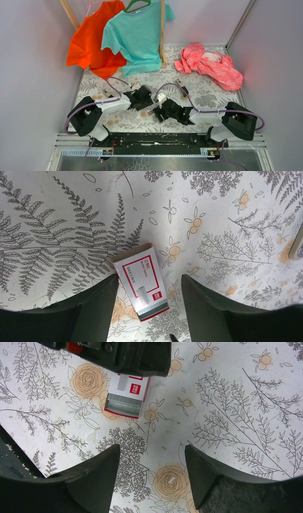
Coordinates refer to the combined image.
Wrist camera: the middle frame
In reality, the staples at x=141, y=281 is 0.038 meters wide.
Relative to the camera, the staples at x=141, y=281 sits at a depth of 0.151 meters.
